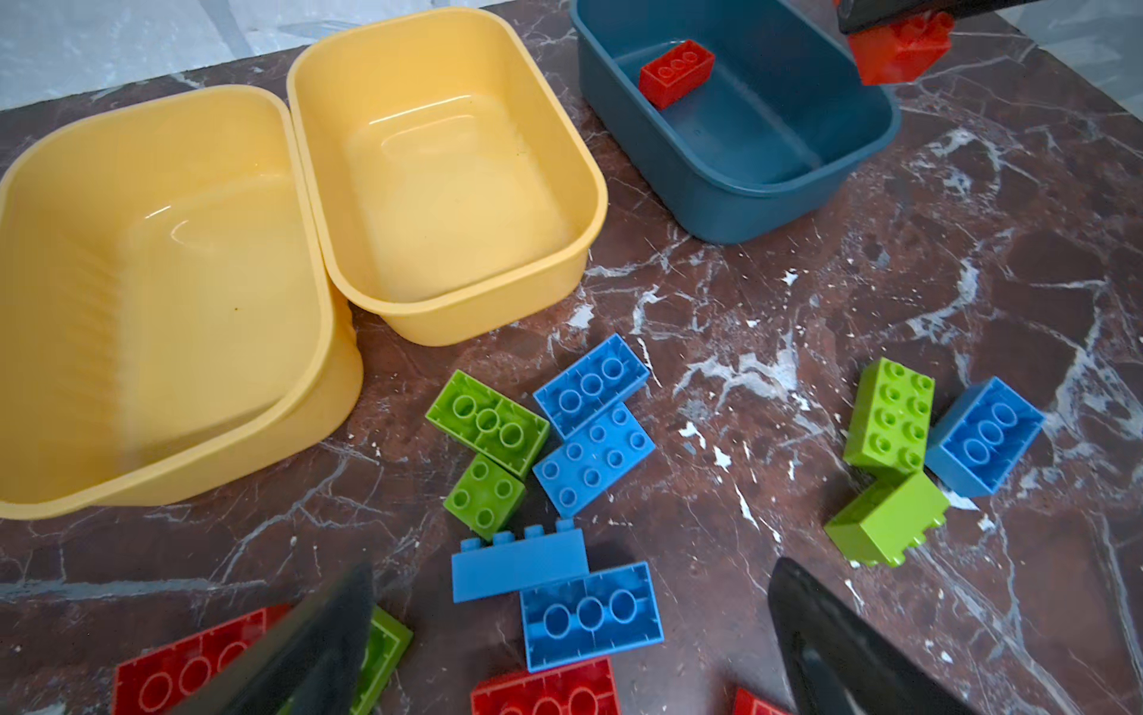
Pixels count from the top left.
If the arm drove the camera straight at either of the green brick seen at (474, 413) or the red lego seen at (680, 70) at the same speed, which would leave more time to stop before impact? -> the red lego
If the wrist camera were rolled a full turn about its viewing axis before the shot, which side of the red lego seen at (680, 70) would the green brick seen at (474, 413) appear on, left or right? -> left
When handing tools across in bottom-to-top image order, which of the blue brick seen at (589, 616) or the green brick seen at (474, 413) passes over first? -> the blue brick
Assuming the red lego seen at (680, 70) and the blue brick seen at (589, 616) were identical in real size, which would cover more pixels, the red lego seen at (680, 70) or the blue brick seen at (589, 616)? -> the blue brick
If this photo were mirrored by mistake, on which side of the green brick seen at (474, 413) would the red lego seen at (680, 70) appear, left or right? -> left
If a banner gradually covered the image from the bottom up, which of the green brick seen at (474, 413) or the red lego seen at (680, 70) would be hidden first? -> the green brick
